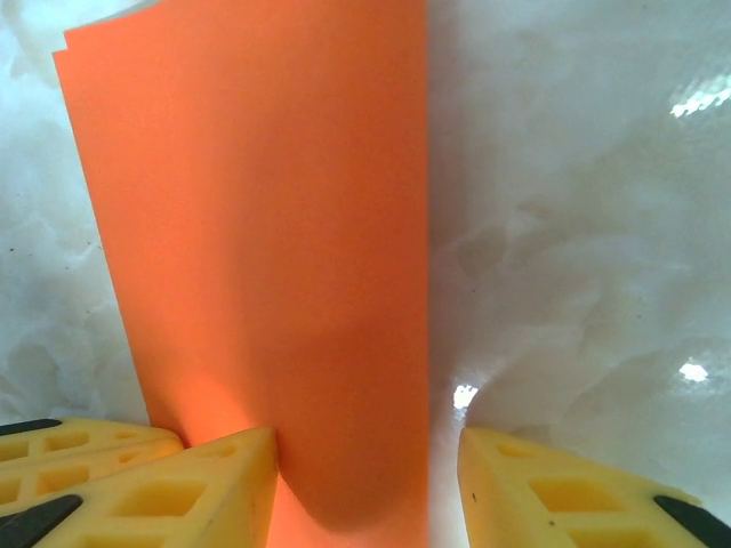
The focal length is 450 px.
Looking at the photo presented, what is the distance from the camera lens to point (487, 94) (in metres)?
0.073

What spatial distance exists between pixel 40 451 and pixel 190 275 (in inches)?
2.42

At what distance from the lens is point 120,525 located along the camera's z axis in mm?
57

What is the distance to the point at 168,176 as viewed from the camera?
9.7 centimetres

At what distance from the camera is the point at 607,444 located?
0.279 ft

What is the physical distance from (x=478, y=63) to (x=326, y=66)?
25mm

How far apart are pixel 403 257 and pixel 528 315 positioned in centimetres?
2.5

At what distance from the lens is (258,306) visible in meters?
0.098

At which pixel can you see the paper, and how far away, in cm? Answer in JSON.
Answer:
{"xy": [274, 230], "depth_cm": 9.1}

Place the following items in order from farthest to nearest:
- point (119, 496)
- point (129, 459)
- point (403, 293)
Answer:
point (129, 459)
point (403, 293)
point (119, 496)

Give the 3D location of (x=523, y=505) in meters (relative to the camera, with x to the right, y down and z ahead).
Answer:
(0.022, 0.031, 0.061)

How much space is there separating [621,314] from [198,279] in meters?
0.087

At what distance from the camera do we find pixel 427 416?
3.75 inches

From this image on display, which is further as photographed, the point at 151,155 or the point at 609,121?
the point at 151,155

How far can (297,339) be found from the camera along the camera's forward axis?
3.80 inches

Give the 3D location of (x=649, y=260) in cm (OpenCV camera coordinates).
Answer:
(4.6, -0.3, 7.3)

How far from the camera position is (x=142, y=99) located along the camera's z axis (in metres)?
0.094
